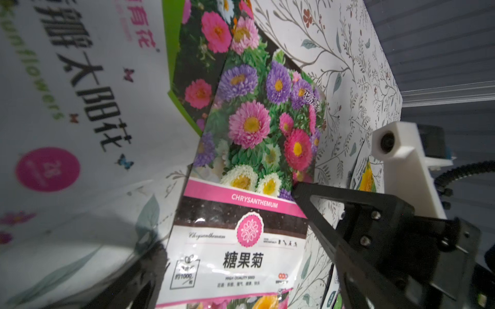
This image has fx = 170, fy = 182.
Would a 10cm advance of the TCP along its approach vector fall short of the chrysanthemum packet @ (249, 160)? no
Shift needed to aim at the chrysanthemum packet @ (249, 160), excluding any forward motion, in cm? 0.1 to the right / 2.4 up
